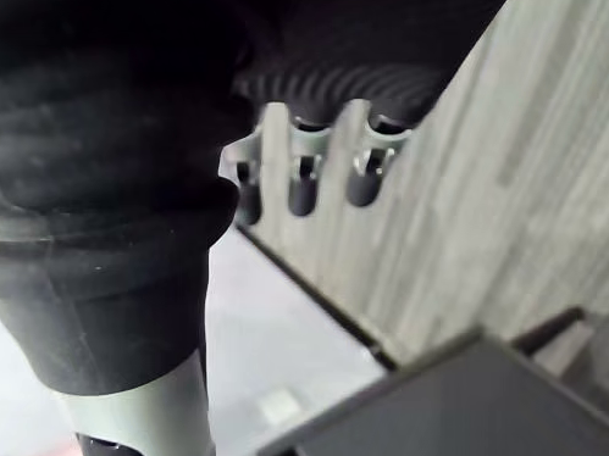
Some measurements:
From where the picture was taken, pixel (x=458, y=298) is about 797 mm away.
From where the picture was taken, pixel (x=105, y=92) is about 44 mm away.
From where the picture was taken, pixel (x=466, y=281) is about 770 mm away.
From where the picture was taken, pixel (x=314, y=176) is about 179 mm away.
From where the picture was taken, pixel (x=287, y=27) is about 70 mm away.
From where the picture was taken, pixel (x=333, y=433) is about 422 mm away.
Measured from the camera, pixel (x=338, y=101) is 113 mm away.
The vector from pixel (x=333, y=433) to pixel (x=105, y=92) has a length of 460 mm.
